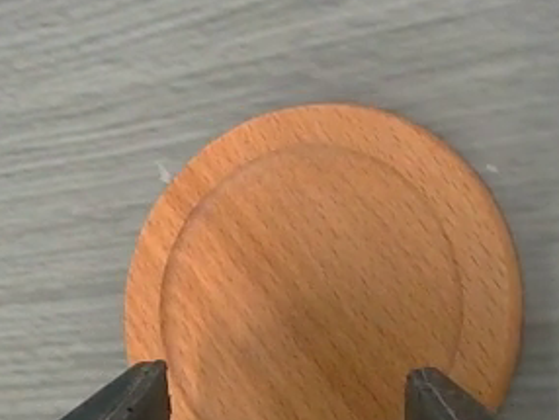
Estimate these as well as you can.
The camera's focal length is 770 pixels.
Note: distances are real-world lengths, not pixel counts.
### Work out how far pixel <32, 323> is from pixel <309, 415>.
In the real scene, pixel <32, 323> and pixel <309, 415> are separated by 8.4 centimeters, point to point.

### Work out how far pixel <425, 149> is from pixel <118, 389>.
In the real scene, pixel <425, 149> and pixel <118, 389> are separated by 7.6 centimeters, point to point.

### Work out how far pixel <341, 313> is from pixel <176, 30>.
In the real scene, pixel <341, 313> and pixel <176, 30> are separated by 8.7 centimeters, point to point.

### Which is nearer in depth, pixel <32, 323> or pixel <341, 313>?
Of pixel <32, 323> and pixel <341, 313>, the camera is closer to pixel <341, 313>.

